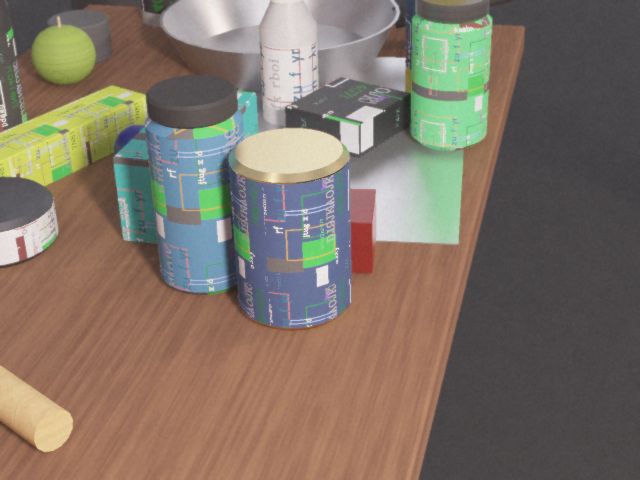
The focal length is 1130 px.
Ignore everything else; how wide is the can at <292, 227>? about 0.072 meters
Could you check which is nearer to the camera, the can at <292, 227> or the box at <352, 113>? the can
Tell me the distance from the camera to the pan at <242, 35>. about 1.197 meters
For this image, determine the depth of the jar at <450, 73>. about 0.899 meters
